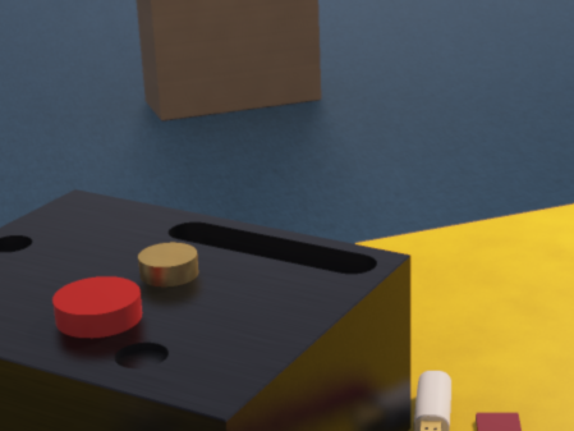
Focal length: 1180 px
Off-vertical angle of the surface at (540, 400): 90 deg
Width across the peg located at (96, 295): 2.9 centimeters
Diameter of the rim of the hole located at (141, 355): 1.8 centimeters
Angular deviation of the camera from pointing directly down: 67 deg
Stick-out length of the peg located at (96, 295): 0.9 centimeters
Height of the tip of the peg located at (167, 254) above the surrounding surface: 0.8 centimeters
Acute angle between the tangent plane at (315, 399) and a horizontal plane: 90 deg
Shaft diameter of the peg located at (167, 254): 2.2 centimeters
